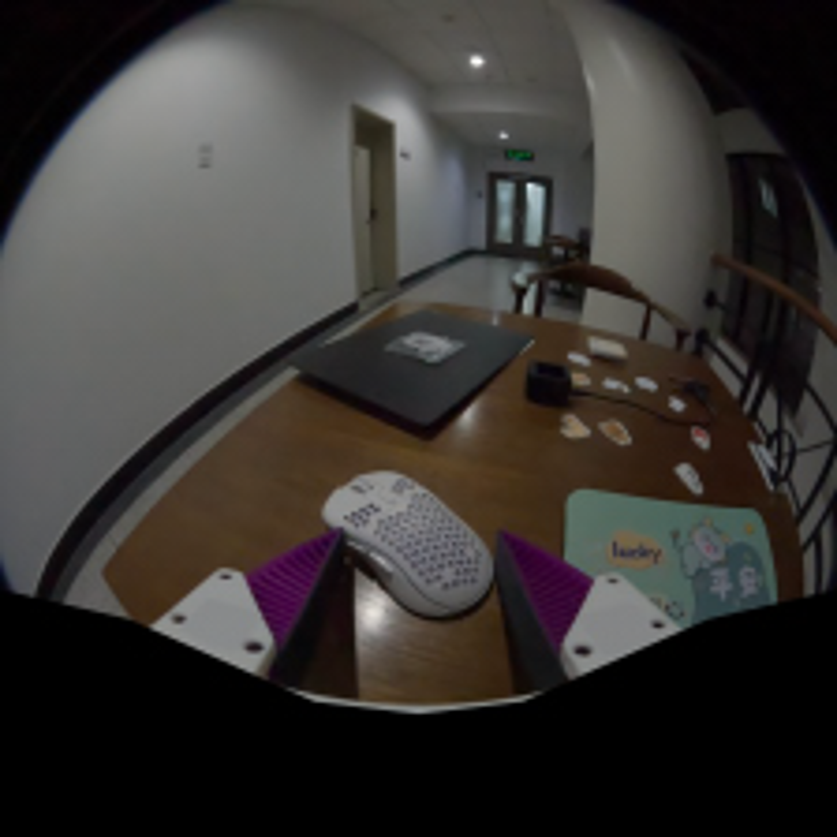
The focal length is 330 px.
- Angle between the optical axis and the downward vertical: 55 degrees
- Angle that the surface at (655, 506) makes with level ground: 0 degrees
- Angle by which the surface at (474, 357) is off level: 2 degrees
